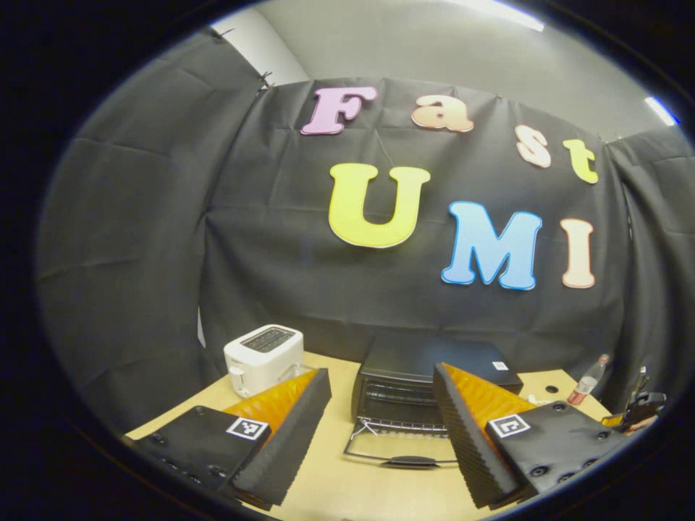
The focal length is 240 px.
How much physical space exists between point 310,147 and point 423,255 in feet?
2.073

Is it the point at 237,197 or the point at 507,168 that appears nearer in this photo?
the point at 507,168

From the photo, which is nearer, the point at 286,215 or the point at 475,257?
the point at 475,257

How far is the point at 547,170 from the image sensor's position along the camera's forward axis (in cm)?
58.6

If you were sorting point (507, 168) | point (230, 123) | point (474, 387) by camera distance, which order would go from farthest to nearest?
point (230, 123) > point (507, 168) > point (474, 387)

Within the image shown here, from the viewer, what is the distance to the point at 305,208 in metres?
0.795

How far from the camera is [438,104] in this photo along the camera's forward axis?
0.699 meters

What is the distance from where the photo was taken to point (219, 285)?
81.9cm

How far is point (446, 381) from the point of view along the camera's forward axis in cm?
10.8

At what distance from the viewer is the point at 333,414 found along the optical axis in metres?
0.441

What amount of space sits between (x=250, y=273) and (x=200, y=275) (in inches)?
8.25

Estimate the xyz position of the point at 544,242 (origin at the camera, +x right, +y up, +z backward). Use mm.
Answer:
(688, 77, -596)

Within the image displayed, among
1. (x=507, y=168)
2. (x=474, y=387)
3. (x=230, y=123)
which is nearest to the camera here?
(x=474, y=387)

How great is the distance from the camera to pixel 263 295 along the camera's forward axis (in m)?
0.811

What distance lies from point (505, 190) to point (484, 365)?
66.1 centimetres

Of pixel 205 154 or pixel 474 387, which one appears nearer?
pixel 474 387

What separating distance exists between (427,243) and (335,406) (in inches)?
24.20

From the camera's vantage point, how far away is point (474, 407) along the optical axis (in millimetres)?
74

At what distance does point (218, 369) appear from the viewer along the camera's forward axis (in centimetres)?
81.8

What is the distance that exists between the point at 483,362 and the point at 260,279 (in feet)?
2.501

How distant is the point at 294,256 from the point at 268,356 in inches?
16.61

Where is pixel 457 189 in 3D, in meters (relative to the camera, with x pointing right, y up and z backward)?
(0.366, 0.277, -0.691)

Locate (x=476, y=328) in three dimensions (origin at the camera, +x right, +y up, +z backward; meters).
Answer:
(0.436, -0.265, -0.673)
